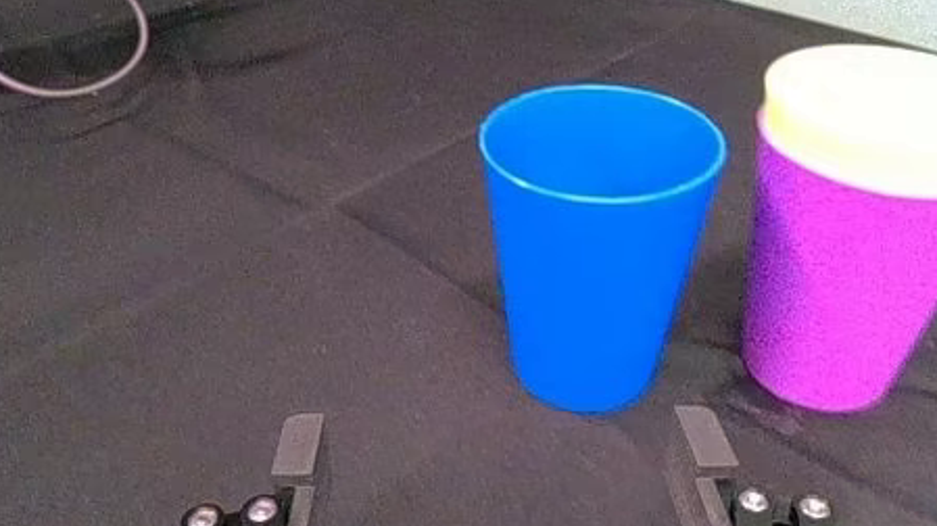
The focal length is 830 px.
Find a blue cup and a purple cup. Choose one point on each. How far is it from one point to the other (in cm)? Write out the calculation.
Blue cup: at (599, 247), depth ≈ 20.0 cm
Purple cup: at (867, 276), depth ≈ 20.6 cm
Difference in the image plane ≈ 6.9 cm
Depth difference = 20.6 - 20.0 = 0.6 cm
Straight-line distance = sqrt(difference in the image plane^2 + depth difference^2) = sqrt(6.9^2 + 0.6^2) = 6.9 cm
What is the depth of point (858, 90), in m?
0.21
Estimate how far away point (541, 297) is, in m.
0.22
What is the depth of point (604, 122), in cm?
24.4
